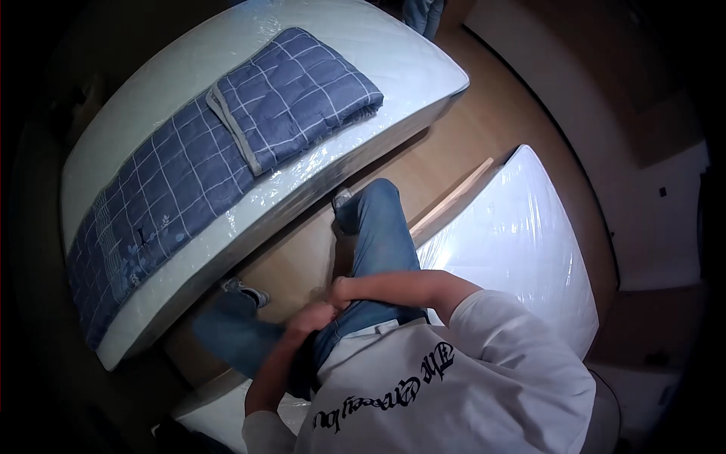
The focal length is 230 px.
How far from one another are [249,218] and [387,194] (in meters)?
0.356

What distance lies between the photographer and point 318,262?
0.998 m

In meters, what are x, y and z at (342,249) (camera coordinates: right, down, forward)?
(-0.083, 0.106, 1.022)

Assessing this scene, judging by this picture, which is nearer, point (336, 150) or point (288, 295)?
point (336, 150)

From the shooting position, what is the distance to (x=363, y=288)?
17.48 inches

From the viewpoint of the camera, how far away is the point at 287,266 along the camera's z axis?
97.5cm

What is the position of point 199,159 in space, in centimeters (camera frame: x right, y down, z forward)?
(-43.9, -17.9, 49.8)

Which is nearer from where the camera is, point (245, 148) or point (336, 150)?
point (245, 148)

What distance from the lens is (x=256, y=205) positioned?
1.789ft

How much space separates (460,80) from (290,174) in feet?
2.360

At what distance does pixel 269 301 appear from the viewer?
904 millimetres

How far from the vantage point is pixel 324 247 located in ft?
3.322

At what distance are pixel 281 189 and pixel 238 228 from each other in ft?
0.488

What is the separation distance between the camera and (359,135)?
61.0 centimetres

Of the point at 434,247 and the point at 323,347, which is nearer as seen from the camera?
the point at 323,347

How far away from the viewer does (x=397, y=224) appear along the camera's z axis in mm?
550

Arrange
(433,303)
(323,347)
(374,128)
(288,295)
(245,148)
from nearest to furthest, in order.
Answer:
(433,303)
(323,347)
(245,148)
(374,128)
(288,295)

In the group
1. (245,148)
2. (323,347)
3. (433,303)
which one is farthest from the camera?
(245,148)

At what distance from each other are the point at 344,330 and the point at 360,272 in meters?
0.136

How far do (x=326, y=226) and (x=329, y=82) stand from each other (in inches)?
25.36

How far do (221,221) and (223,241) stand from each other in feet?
0.171

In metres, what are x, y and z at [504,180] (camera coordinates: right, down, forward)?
(0.470, -0.149, 0.651)

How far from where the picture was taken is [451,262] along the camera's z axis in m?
0.587
